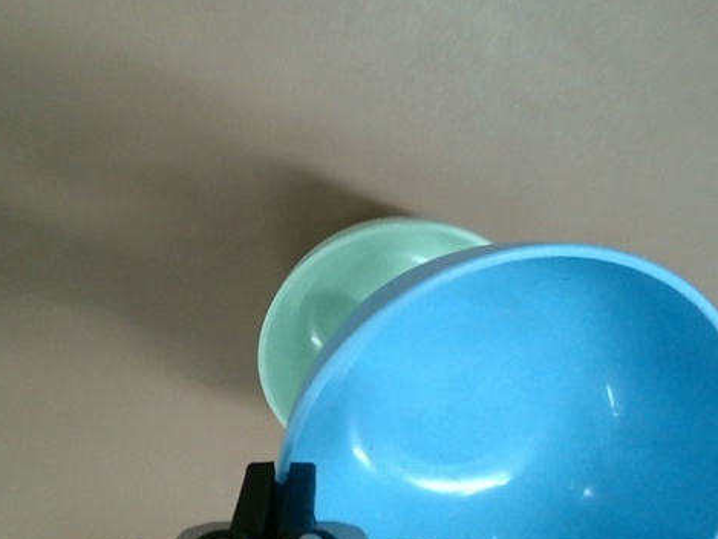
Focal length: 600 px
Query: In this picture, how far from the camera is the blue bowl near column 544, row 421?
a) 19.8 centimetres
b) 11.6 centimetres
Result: a
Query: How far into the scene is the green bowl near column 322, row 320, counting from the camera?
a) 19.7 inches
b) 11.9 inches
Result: b
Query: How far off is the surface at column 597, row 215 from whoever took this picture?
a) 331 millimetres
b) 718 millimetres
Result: a
